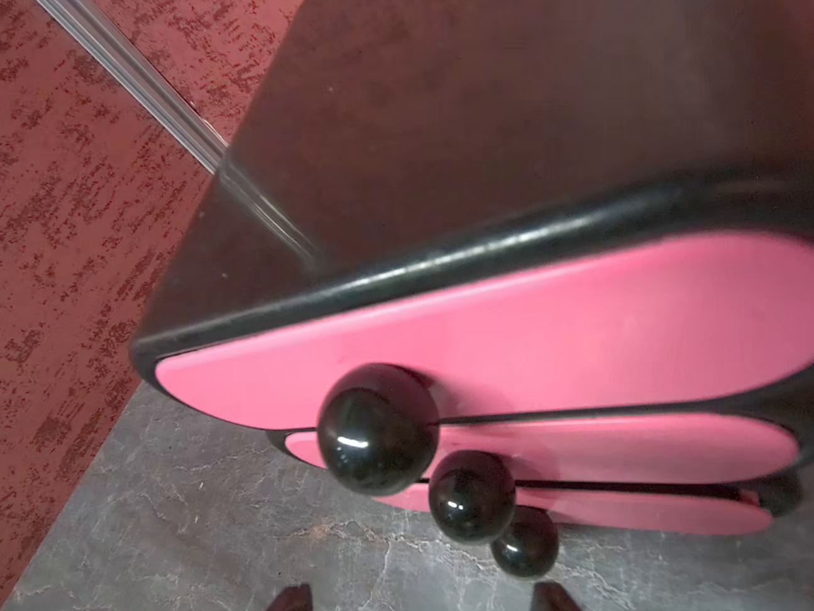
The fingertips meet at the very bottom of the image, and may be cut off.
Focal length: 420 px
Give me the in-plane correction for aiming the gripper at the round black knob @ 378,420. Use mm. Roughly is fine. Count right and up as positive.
-9, 34
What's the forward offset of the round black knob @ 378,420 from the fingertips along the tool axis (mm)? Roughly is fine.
19
